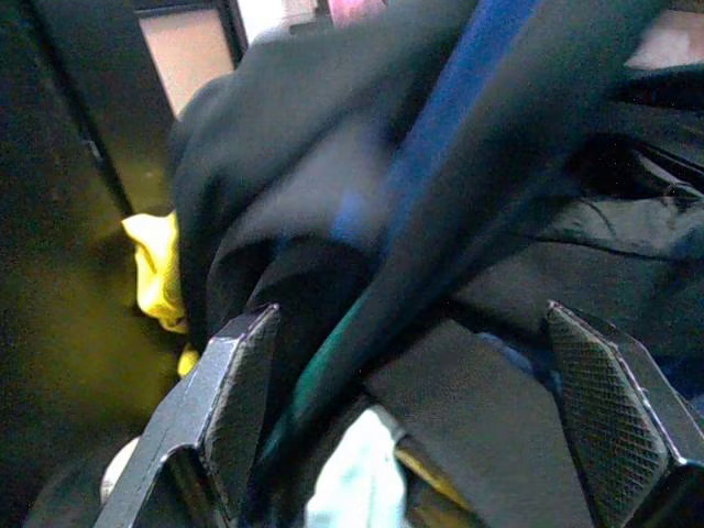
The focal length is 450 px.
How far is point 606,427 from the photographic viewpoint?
0.082 meters

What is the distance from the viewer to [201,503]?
7.1cm

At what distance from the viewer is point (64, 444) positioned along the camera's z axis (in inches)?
9.50

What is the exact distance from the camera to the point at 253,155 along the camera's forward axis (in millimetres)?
106

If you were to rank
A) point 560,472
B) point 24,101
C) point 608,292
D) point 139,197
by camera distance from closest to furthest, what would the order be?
point 560,472, point 608,292, point 24,101, point 139,197

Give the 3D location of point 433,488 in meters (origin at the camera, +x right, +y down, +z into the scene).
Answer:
(0.018, 0.051, 0.101)

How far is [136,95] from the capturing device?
33.9 cm

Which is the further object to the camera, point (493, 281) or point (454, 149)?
point (493, 281)

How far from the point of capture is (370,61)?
0.109 m

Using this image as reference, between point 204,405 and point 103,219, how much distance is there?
25.9 centimetres

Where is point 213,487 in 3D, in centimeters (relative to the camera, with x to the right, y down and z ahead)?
(-2.2, 3.5, 7.0)

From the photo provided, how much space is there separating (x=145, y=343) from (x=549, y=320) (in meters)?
0.288

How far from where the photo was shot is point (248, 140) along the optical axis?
0.359 ft

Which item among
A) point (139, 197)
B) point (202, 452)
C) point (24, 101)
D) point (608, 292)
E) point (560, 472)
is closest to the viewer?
point (202, 452)

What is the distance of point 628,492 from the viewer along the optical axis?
0.241 ft

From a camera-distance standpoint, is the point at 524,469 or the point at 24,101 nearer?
the point at 524,469

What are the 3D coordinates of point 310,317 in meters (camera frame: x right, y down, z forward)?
(-0.010, 0.013, 0.107)

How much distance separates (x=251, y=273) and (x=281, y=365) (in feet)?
0.083

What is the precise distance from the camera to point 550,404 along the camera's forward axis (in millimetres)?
99

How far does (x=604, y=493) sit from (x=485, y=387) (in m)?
0.033

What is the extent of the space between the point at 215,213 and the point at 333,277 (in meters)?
0.038

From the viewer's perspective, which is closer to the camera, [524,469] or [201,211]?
[524,469]

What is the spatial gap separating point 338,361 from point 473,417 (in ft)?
0.117
